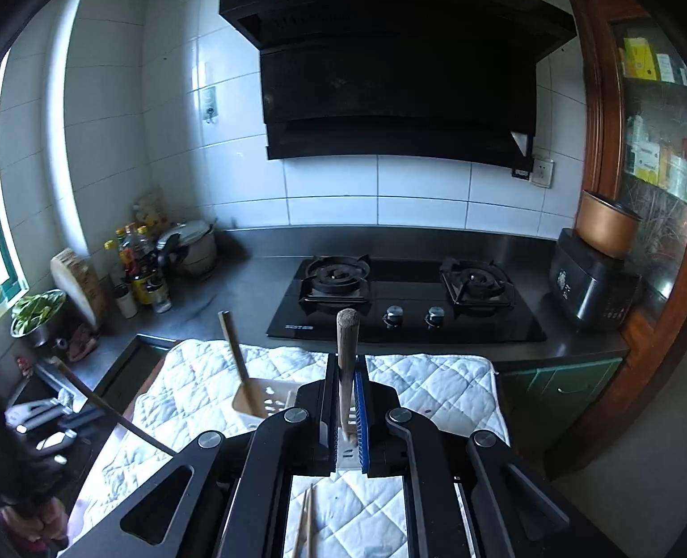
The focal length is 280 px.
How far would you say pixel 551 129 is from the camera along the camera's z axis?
68.2 cm

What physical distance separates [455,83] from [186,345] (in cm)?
104.4

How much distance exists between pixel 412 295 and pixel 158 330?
2.531 feet

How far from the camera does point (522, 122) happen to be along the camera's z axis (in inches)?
25.16

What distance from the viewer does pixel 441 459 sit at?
0.056m

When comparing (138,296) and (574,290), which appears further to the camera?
(138,296)

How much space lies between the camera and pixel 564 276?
0.634 metres

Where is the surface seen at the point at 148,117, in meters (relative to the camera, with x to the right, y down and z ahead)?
(-0.842, -0.718, 0.816)

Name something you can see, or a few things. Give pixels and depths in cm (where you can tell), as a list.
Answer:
- rice cooker (596, 276)
- holder (265, 399): 35.3 cm
- black gas hob (406, 298): 78.2 cm
- pot (196, 251): 89.8 cm

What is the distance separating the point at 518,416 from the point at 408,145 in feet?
2.972

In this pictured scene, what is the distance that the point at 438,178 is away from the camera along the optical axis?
0.869 meters

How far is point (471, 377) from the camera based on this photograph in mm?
485

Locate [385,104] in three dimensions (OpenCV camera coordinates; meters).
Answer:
(0.122, -0.518, 0.691)

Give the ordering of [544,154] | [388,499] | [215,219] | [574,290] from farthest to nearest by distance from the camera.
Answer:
[215,219] → [544,154] → [574,290] → [388,499]

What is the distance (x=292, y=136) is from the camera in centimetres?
79.8

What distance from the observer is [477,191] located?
34.08 inches

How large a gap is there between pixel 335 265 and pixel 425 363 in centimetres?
44.6

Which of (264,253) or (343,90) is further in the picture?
(264,253)
